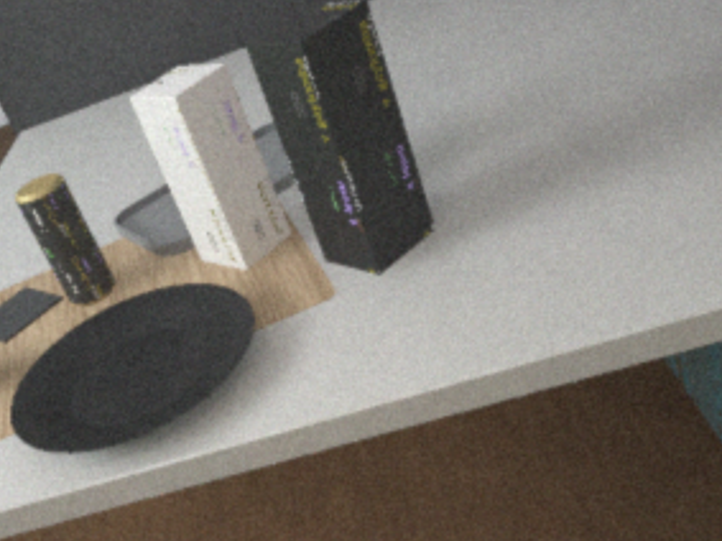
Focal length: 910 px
(1) Say whether the tile at 16,315 sits closer to the lens than the plate at 131,368 does.
Solution: No.
(2) How much is the distance from the tile at 16,315 to the plate at 131,368? Answer in a sentence.
Solution: distance from the tile at 16,315 to the plate at 131,368 is roughly 23.6 centimeters
(3) distance camera the spot at pixel 67,126
Answer in a sentence.
Solution: Relative to the camera, the spot at pixel 67,126 sits at a depth of 151.2 centimeters.
(4) The spot at pixel 44,220 farther than the spot at pixel 700,274 by? Answer in a sentence.
Solution: The depth of the spot at pixel 44,220 exceeds that of the spot at pixel 700,274 by 18.0 centimeters.
(5) Is the distance from the camera to the spot at pixel 67,276 greater than the distance to the spot at pixel 251,327?
Solution: Yes.
